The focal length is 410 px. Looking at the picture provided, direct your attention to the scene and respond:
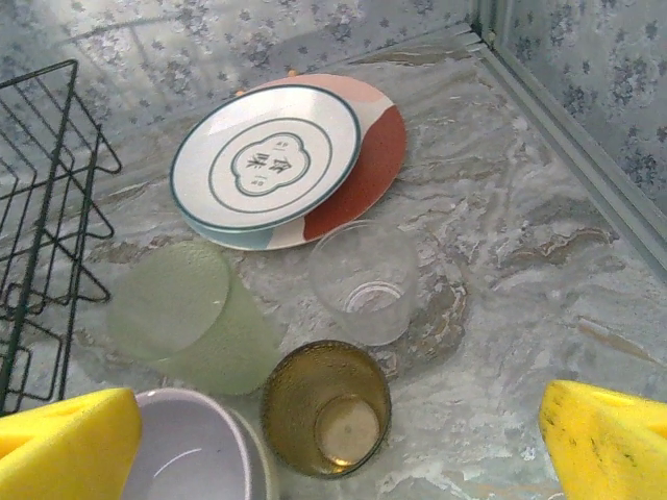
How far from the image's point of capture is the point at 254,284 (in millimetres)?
372

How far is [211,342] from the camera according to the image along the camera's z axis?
229 millimetres

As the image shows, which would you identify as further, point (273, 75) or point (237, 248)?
point (273, 75)

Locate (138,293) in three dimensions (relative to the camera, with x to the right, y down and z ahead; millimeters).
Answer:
(-120, 26, 247)

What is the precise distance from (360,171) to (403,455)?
25.1 cm

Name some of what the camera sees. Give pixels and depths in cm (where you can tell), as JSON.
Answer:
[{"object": "lavender bowl", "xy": [193, 453], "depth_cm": 26.7}, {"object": "pale green cup", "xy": [188, 313], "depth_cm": 23.1}, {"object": "clear cup", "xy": [365, 281]}, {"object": "amber cup", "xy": [325, 406], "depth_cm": 29.5}]

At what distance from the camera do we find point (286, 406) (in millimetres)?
251

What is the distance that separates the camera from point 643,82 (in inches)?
14.10

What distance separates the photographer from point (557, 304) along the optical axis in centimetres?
30.5

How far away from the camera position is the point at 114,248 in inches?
17.14

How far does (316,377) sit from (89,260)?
0.308 meters

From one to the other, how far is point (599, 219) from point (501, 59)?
278 mm

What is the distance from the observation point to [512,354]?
29.2 centimetres

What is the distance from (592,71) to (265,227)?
0.371 m

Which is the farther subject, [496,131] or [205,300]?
[496,131]

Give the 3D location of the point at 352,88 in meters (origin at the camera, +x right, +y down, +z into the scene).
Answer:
(0.021, -0.188, 0.468)

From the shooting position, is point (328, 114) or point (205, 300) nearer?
point (205, 300)

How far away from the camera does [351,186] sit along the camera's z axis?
15.34 inches
